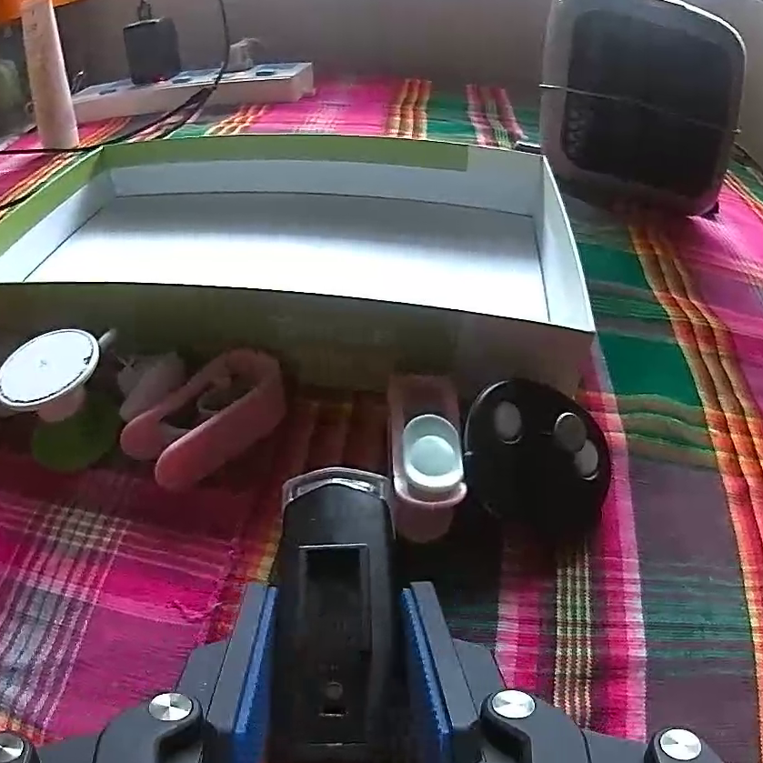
longest extent of the pink holder at (x=188, y=454) ... 0.043 m
far object the pink holder at (x=188, y=454) vs the box at (x=355, y=257) ... The box
